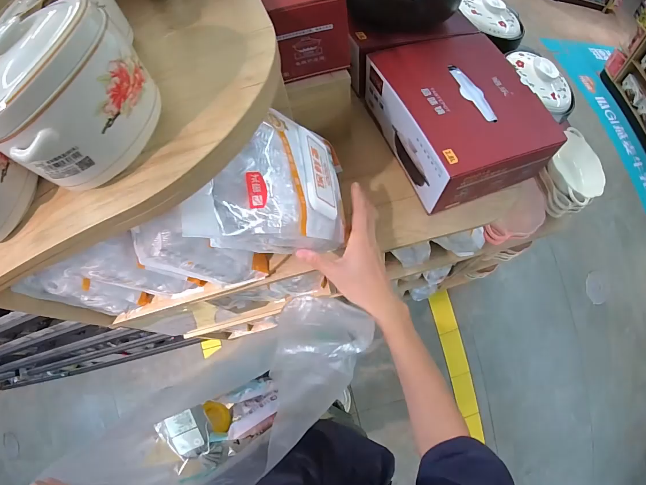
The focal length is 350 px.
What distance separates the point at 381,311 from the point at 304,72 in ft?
1.063

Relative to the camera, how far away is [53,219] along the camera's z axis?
0.746 ft

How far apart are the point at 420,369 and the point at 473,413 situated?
134.9cm

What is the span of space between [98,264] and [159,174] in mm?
174

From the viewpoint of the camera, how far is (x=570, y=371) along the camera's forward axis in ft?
4.844

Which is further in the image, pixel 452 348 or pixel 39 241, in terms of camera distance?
pixel 452 348

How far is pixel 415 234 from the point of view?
534 mm

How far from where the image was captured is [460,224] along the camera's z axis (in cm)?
53.9

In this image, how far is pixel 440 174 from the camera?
436 millimetres

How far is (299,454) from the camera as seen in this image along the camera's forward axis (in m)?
0.482

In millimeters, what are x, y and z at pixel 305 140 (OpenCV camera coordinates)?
(-19, -125, 418)

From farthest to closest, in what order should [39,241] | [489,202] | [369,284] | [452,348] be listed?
[452,348] > [489,202] > [369,284] > [39,241]

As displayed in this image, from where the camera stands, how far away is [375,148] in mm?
592

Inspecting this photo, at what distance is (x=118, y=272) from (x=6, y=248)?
0.143 metres

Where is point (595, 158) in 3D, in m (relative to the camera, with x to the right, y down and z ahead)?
(0.744, -0.259, 0.732)

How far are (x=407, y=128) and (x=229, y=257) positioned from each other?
0.990ft

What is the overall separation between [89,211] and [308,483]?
0.451 m

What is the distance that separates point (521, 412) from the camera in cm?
144.9

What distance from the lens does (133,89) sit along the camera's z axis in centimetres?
19.1

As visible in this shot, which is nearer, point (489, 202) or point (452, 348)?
point (489, 202)

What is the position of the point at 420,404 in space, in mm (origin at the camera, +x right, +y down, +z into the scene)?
(127, 198, 398)

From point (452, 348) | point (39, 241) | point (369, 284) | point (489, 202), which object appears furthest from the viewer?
point (452, 348)
